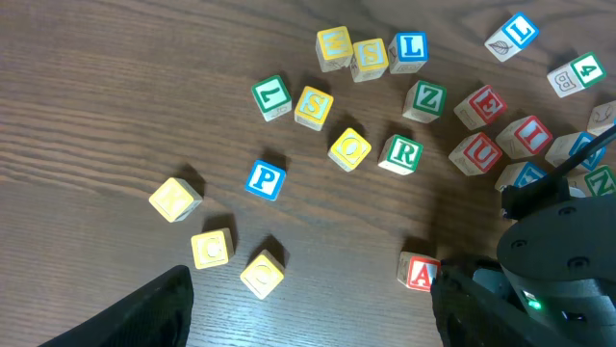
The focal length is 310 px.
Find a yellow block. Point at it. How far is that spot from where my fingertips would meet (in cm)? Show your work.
Where the fingertips would meet: at (306, 284), depth ≈ 9.5 cm
Yellow block: at (213, 242), depth ≈ 28.3 cm
Ahead = object depth − fingertip depth = 28.3 − 9.5 = 18.8 cm
Right of the fingertips ≈ -8.7 cm
Down from the fingertips ≈ 2.8 cm
Distance = √(ahead² + right² + down²) = √(18.8² + (-8.7)² + 2.8²) = 20.9 cm
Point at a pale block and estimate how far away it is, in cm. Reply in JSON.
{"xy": [525, 138], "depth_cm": 30.5}
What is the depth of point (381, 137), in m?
0.331
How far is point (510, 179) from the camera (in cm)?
31.0
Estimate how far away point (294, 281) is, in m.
0.313
